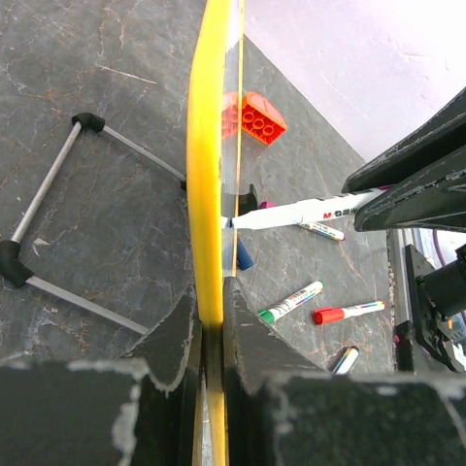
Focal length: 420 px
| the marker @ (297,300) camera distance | 367 millimetres. |
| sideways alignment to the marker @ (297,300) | Right: 70 millimetres. |
